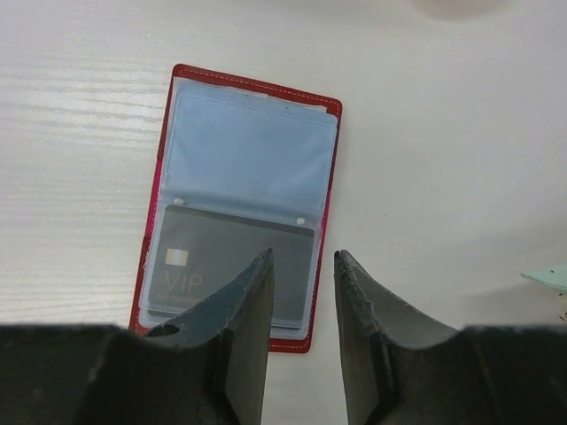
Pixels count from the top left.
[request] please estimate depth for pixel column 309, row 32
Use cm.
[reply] 24.4
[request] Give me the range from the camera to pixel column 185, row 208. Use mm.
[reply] 214
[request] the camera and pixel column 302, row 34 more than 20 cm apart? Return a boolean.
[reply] true
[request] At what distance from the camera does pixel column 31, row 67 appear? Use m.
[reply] 0.213
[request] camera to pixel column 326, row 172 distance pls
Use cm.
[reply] 23.3
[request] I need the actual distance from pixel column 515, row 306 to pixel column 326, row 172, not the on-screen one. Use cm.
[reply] 17.0
